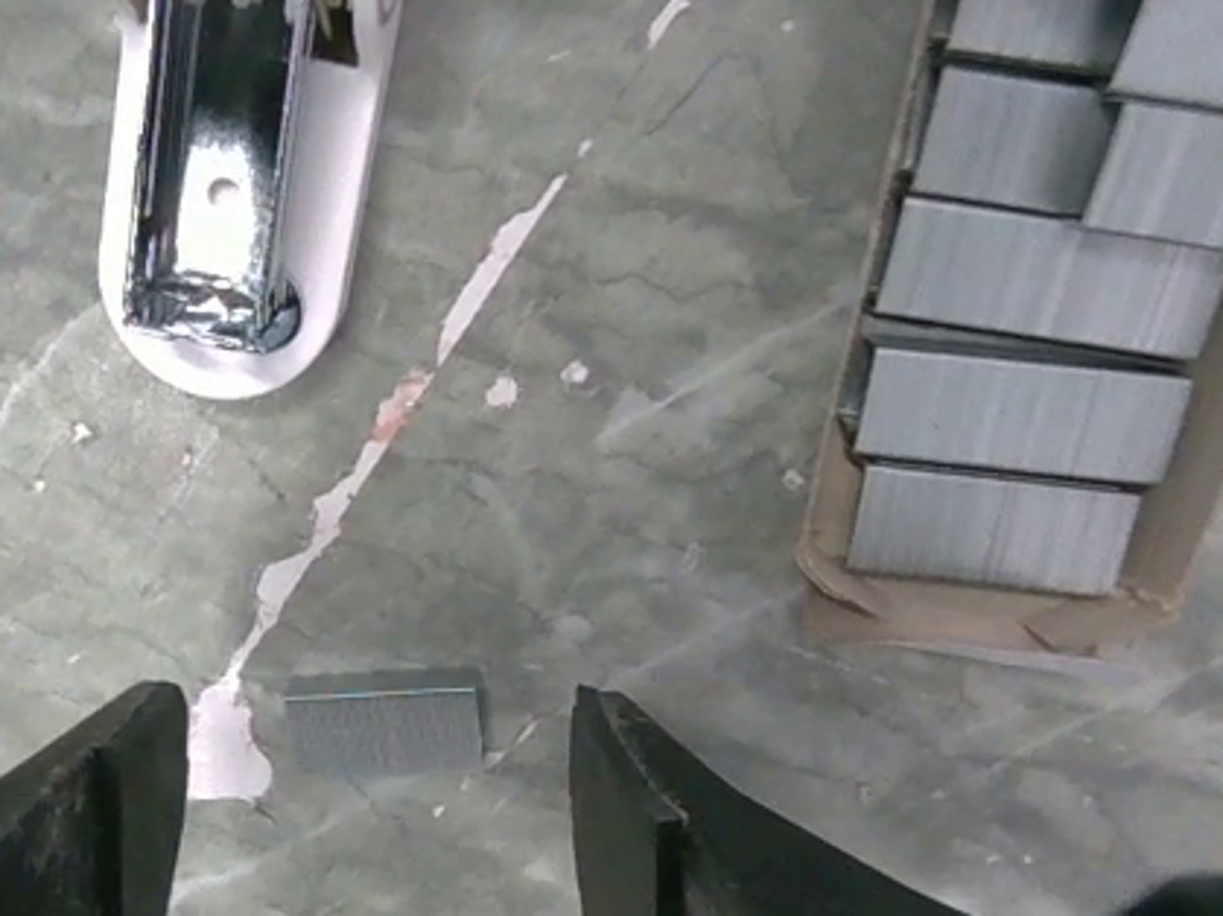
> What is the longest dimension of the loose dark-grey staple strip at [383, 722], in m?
approximately 0.027 m
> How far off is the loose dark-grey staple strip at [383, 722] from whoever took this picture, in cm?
approximately 16.9 cm
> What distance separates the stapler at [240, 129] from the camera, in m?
approximately 0.127 m
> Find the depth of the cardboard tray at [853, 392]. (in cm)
approximately 14.4 cm
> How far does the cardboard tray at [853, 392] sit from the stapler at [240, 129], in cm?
approximately 7.3 cm
